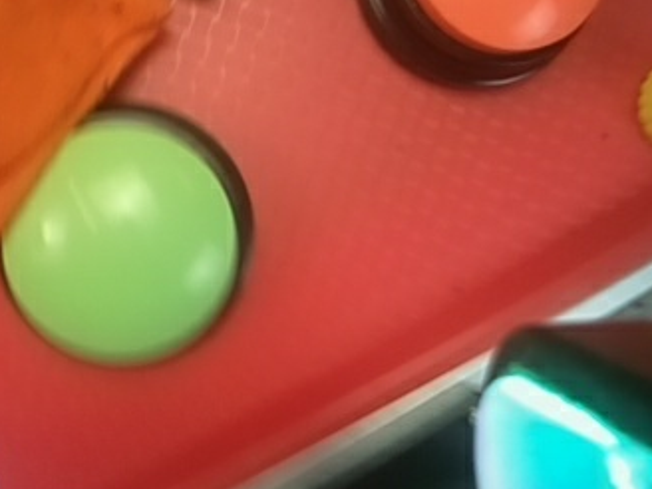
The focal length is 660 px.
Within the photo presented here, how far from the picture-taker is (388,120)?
0.237 metres

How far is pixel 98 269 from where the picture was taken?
0.184 meters

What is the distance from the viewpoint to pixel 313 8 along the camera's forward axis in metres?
0.227

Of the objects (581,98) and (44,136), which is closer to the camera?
(44,136)

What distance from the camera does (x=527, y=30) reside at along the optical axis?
20.8cm

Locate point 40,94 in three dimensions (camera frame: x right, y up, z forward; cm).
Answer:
(-7.8, 4.1, 17.1)

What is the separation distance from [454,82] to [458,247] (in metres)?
0.060

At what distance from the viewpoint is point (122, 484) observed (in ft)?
0.745

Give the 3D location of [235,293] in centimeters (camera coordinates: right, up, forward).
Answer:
(-2.8, -1.6, 20.8)

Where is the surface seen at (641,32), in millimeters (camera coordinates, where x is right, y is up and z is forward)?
(122, 81, 258)

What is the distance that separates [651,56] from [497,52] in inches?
3.42

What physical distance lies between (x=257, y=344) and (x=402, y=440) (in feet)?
0.197

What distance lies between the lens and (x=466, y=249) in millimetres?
248

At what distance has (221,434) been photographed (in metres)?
0.232

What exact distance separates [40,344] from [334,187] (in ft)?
0.381

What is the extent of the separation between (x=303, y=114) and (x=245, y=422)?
0.362 feet

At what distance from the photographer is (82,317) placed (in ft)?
0.609

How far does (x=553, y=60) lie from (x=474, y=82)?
0.100ft

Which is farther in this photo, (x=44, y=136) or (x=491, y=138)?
(x=491, y=138)

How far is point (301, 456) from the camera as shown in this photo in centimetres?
23.2

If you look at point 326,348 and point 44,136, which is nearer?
point 44,136
